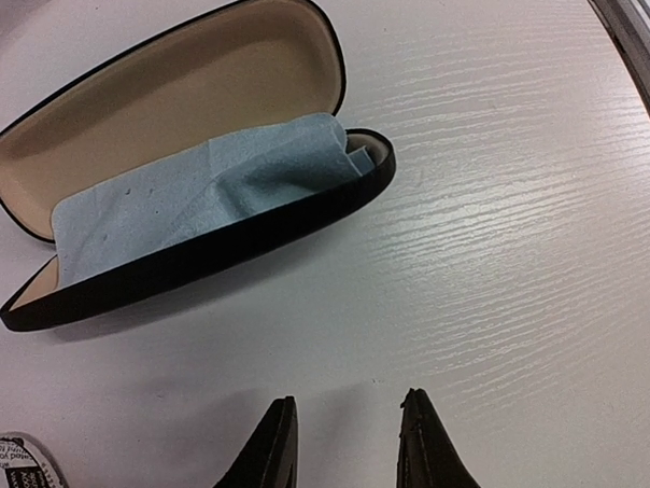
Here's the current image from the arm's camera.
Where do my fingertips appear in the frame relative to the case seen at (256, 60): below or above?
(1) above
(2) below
2

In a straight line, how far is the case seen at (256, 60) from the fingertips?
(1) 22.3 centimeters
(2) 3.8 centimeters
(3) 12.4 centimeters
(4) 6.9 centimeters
3

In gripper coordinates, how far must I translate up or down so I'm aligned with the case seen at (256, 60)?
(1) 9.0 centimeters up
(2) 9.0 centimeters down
1

